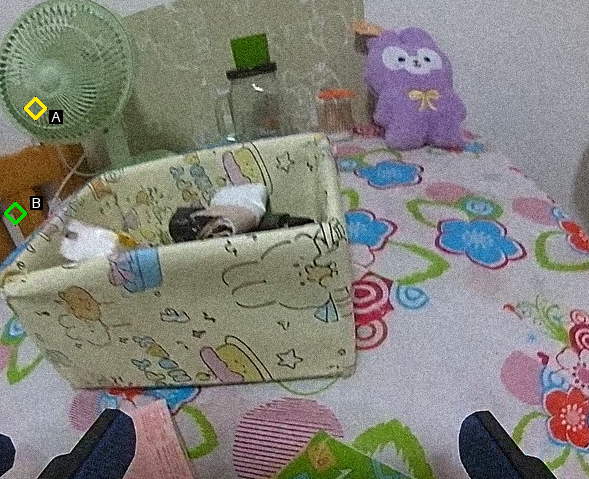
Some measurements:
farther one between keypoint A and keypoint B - keypoint B
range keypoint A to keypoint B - 0.429 m
